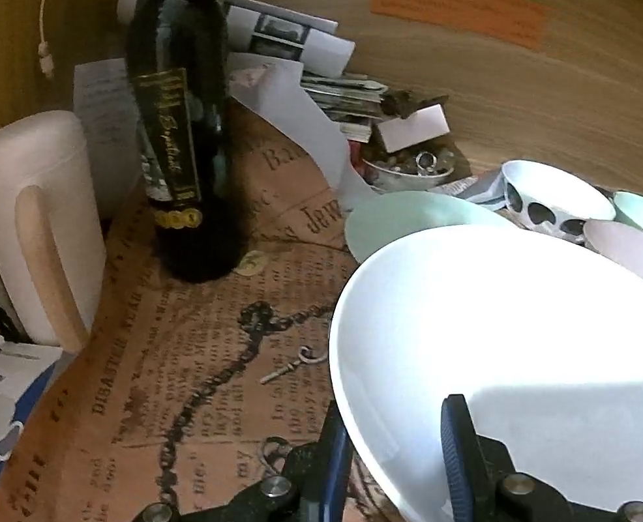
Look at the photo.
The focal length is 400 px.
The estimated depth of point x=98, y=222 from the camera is 244mm.
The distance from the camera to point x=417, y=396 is 131mm.
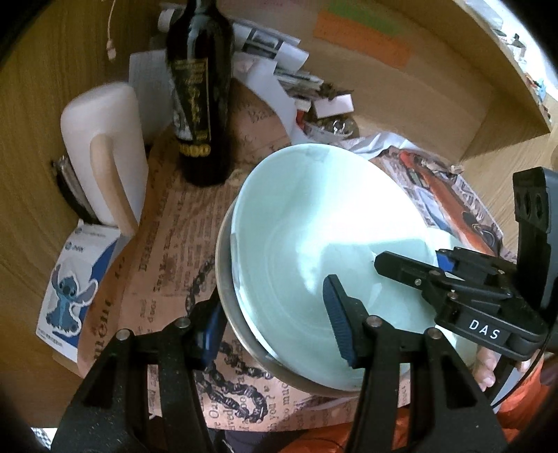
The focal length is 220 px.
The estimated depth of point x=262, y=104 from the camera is 243mm.
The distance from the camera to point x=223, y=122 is 212mm.
